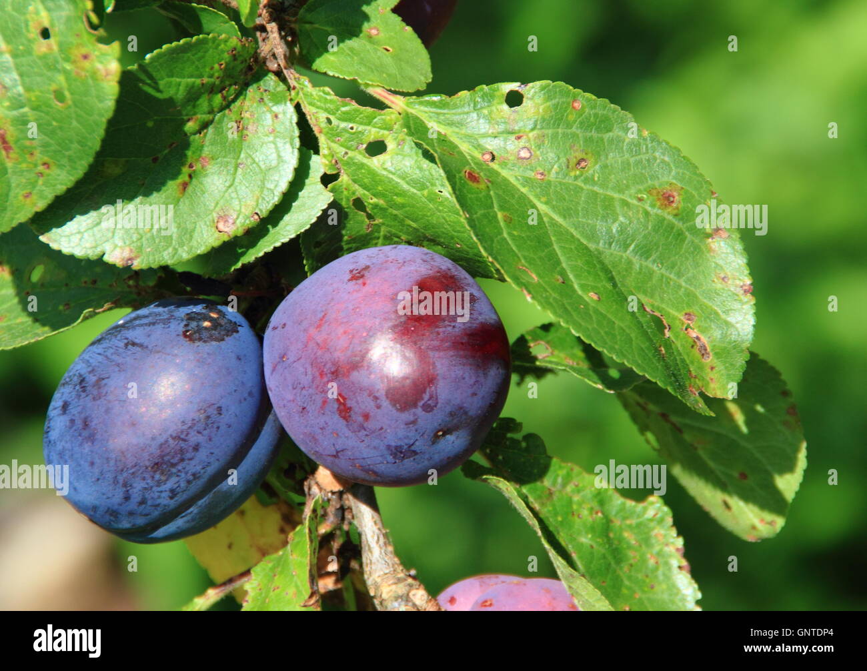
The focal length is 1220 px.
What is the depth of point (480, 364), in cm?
18.9
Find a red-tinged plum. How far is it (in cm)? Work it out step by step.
Pixel: (387, 365)
Edges: (265, 369), (508, 361)
Apparent size = sqrt((508 - 265)^2 + (369 - 361)^2) = 243 px
Real size ≈ 3.7 cm
Distance from the camera = focal length * real size / apparent size = 1220 * 3.7 / 243 = 18.6 cm
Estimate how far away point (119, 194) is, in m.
0.18
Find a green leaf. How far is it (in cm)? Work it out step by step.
Pixel: (597, 227)
Edges: (373, 92), (742, 365)
Apparent size = sqrt((742 - 373)^2 + (365 - 92)^2) = 459 px
Real size ≈ 7.2 cm
Distance from the camera = focal length * real size / apparent size = 1220 * 7.2 / 459 = 19.1 cm
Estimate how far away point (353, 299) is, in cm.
18.8
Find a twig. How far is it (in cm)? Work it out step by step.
Pixel: (384, 559)
Edges: (351, 487), (407, 609)
Apparent size = sqrt((407 - 351)^2 + (609 - 487)^2) = 134 px
Real size ≈ 2.2 cm
Distance from the camera = focal length * real size / apparent size = 1220 * 2.2 / 134 = 20.0 cm
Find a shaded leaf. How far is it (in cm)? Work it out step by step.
Pixel: (182, 159)
Edges: (78, 256), (268, 74)
Apparent size = sqrt((268 - 78)^2 + (256 - 74)^2) = 263 px
Real size ≈ 4.0 cm
Distance from the camera = focal length * real size / apparent size = 1220 * 4.0 / 263 = 18.6 cm
